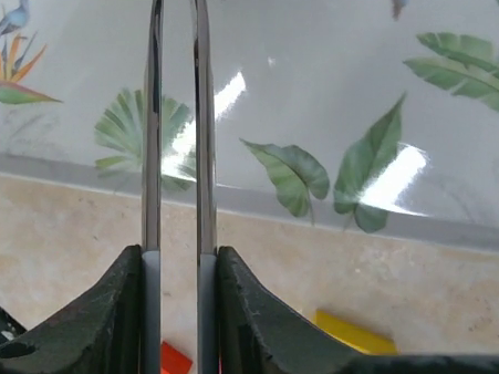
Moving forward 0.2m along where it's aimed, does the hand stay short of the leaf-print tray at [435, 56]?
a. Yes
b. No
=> b
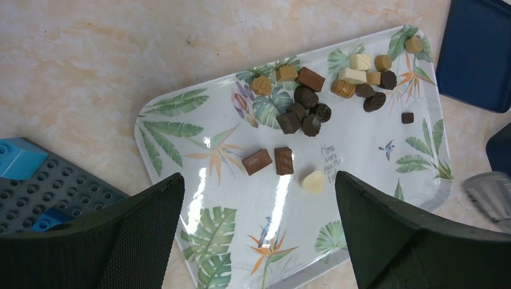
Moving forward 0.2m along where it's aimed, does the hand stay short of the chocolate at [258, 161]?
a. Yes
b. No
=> b
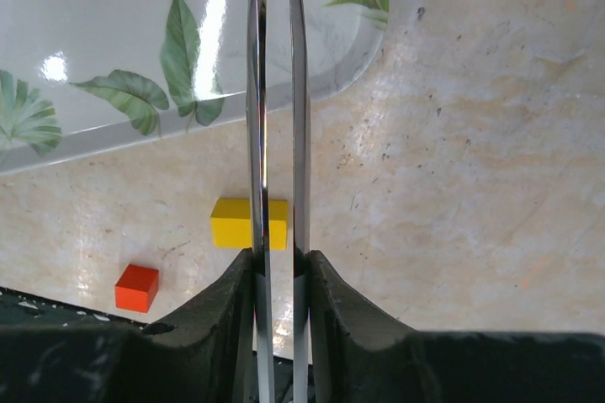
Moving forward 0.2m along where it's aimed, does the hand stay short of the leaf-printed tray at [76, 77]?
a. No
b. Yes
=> a
